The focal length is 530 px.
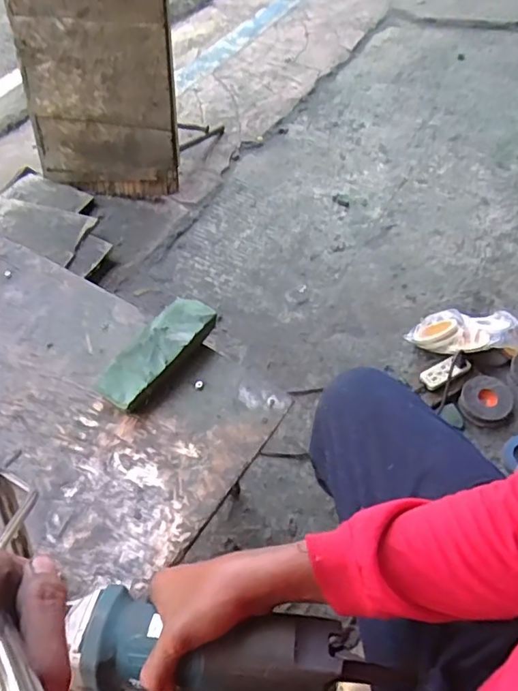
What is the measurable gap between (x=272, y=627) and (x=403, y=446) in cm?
22.8

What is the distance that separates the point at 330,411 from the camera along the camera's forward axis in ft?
2.045

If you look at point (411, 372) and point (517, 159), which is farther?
point (517, 159)

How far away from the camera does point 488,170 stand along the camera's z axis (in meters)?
1.600

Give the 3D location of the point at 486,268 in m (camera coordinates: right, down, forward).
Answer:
(0.576, -0.194, 1.354)

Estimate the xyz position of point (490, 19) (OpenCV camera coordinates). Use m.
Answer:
(0.885, -1.248, 2.043)

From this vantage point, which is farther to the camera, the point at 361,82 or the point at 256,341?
the point at 361,82

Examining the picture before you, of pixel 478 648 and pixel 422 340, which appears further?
pixel 422 340

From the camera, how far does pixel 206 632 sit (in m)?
0.378

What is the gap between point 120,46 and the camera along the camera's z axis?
126.6cm

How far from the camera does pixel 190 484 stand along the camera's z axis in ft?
2.042

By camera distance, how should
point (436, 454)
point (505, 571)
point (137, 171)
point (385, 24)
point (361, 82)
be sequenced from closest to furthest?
point (505, 571), point (436, 454), point (137, 171), point (361, 82), point (385, 24)

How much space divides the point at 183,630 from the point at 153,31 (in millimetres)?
1274

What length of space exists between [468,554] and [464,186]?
1.386 meters

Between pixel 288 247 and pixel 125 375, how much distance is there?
85.5 centimetres

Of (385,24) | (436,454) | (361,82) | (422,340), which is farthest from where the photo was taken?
(385,24)

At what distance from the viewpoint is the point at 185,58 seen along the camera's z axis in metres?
2.442

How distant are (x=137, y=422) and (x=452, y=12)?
2.244 meters

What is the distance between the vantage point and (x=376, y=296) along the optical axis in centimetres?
132.7

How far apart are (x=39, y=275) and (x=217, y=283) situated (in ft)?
1.931

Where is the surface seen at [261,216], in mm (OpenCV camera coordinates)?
(7, -362, 1496)

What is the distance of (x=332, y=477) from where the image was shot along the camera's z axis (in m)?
0.605

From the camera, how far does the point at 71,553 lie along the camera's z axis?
0.586 meters
